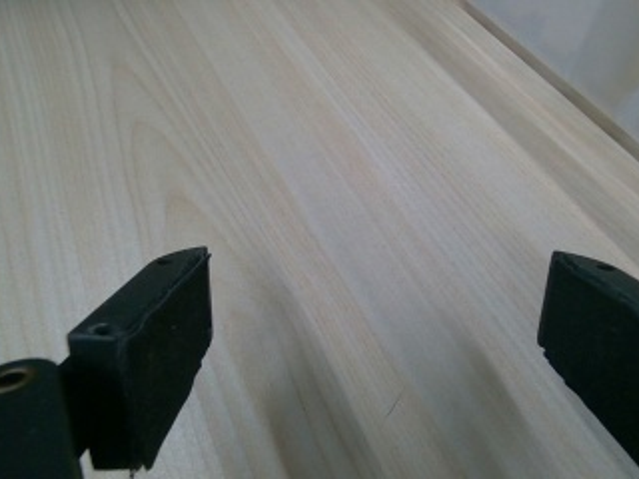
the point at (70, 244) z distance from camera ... 15.2cm
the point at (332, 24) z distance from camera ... 19.7cm
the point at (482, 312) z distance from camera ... 12.6cm
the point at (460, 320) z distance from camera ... 12.6cm
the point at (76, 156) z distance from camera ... 17.2cm
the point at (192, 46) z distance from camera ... 19.9cm
